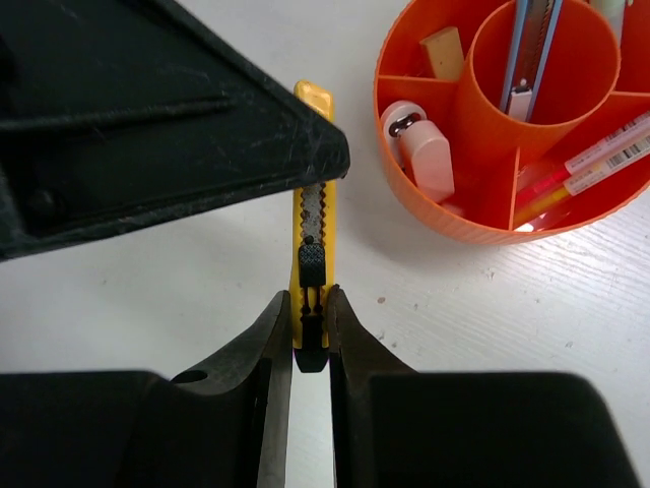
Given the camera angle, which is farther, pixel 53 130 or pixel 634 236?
pixel 634 236

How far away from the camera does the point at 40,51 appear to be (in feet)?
0.261

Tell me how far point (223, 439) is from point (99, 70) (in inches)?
3.07

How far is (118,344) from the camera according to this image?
312mm

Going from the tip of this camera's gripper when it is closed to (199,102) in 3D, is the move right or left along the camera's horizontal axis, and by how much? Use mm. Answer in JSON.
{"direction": "left", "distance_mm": 24}

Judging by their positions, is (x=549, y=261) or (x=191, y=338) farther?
(x=191, y=338)

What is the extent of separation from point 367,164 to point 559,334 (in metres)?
0.178

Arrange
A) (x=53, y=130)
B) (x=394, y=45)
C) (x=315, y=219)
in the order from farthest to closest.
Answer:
(x=394, y=45)
(x=315, y=219)
(x=53, y=130)

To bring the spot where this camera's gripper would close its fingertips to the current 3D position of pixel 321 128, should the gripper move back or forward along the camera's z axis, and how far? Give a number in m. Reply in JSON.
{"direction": "back", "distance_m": 0.043}

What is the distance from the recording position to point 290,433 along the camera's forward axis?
288 millimetres

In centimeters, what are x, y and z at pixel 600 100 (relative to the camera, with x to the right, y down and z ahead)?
(11.5, -6.2, 16.7)

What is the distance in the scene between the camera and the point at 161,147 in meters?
0.092

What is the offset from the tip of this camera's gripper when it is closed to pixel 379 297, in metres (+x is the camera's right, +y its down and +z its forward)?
(0.043, 0.017, 0.140)

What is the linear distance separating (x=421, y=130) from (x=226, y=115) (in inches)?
5.12

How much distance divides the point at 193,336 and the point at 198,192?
23.4 centimetres

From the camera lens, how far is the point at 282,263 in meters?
0.300

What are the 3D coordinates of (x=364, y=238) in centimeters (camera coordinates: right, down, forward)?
(2.7, -0.6, 29.4)

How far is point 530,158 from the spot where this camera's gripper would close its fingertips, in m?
0.142

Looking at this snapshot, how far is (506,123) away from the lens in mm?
175

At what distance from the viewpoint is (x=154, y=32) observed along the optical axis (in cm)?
8.7

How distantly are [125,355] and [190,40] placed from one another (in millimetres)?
286

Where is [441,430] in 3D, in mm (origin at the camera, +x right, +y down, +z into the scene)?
(9, 14, 31)

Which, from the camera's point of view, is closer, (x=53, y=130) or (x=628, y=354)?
(x=53, y=130)

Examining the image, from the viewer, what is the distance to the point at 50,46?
80mm

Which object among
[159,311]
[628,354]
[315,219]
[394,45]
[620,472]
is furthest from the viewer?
[159,311]

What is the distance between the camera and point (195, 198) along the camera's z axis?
0.309ft

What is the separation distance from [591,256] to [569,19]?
0.160m
